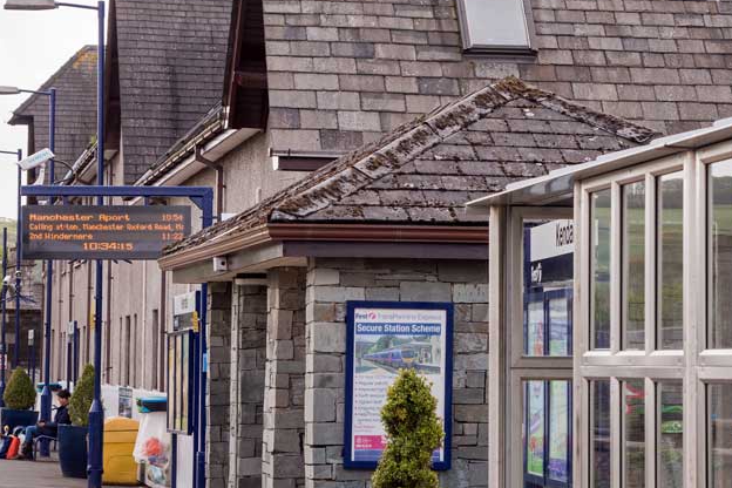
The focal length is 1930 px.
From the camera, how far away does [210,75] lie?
3257 centimetres

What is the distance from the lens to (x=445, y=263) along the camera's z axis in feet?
46.1

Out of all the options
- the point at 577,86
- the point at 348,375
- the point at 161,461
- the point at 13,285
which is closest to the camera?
the point at 348,375

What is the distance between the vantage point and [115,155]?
124 feet

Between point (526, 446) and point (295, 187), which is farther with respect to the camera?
point (295, 187)

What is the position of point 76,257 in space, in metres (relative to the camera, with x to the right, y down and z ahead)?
(-3.61, 0.17, 24.26)

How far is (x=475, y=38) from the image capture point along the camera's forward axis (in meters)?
21.1

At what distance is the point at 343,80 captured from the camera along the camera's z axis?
20454 mm

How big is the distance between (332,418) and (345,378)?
0.31 metres

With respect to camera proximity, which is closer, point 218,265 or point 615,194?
point 615,194

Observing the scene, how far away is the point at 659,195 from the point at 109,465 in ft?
71.3

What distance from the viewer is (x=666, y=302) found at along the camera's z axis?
801cm

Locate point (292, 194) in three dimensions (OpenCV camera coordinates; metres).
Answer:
(-0.55, -0.37, 14.39)

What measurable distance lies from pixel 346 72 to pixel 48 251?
5333 millimetres

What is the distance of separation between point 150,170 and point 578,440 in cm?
2309

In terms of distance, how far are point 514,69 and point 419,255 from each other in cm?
807

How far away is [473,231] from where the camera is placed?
13660 mm

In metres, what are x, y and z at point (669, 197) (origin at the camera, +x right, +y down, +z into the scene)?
(1.26, -0.19, 7.97)

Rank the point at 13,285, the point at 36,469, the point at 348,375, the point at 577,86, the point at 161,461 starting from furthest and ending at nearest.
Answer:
the point at 13,285
the point at 36,469
the point at 161,461
the point at 577,86
the point at 348,375

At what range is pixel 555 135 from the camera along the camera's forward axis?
14470mm

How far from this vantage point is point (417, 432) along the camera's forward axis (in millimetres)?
10667

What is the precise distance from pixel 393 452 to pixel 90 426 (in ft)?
58.2

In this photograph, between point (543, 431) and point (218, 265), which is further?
point (218, 265)
